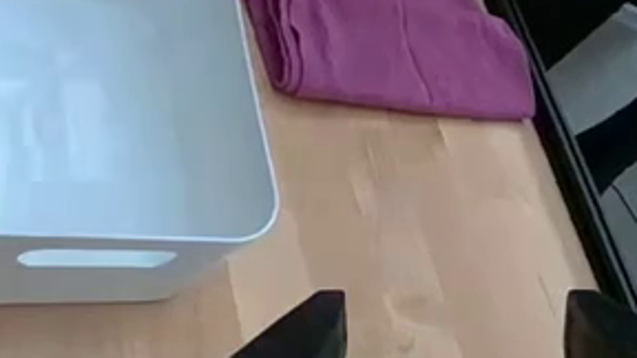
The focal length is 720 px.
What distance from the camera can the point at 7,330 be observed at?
0.308 m

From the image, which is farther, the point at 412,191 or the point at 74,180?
the point at 412,191

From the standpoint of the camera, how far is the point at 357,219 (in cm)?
43.8

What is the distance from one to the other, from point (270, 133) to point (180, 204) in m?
0.084

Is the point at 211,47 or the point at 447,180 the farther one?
the point at 447,180

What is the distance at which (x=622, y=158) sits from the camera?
6.183ft

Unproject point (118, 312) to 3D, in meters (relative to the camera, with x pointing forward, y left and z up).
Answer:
(0.335, 0.090, -0.061)

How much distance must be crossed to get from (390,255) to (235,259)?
104 millimetres

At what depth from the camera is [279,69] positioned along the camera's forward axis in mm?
456

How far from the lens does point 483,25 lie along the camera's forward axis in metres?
0.582

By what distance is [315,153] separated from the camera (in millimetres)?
447

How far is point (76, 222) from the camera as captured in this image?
0.347m

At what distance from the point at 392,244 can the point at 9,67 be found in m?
0.232

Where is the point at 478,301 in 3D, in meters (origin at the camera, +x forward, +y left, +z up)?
(0.454, -0.104, -0.079)

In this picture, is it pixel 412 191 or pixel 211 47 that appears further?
pixel 412 191

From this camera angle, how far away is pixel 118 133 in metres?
0.382

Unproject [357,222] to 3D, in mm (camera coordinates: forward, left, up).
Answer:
(437, -25, -27)

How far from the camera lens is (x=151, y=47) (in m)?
0.420

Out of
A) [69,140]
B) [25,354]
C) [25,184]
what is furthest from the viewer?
[69,140]

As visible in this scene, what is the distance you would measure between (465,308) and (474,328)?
13mm

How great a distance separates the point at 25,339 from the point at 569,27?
2017 millimetres

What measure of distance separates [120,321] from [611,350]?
284 mm

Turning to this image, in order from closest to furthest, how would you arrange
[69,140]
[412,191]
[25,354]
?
[25,354]
[69,140]
[412,191]
